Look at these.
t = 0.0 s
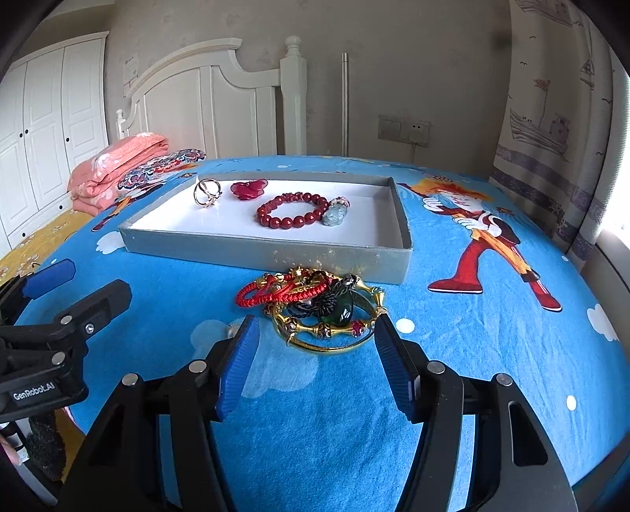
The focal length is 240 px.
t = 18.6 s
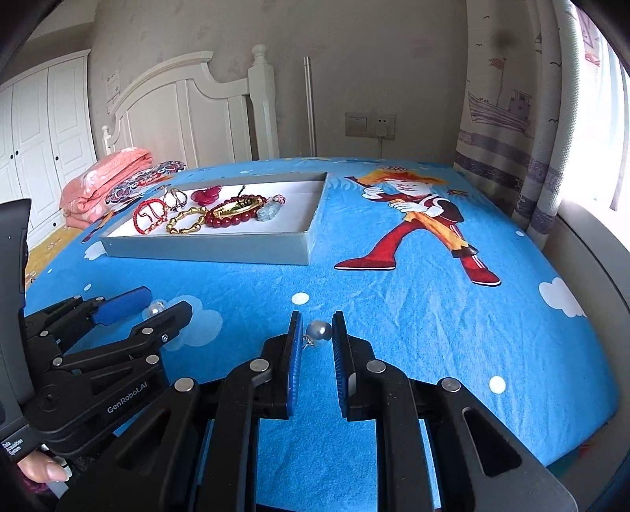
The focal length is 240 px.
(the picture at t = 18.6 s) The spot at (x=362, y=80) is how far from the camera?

635 mm

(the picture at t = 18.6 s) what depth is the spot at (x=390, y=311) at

158 mm

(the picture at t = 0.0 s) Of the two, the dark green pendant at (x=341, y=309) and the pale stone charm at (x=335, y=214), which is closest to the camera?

the dark green pendant

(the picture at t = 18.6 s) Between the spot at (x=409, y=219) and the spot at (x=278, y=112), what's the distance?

776 mm

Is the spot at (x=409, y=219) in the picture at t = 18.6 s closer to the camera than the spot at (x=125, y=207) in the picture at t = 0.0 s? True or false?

true

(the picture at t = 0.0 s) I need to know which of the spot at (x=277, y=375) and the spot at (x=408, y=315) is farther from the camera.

the spot at (x=408, y=315)

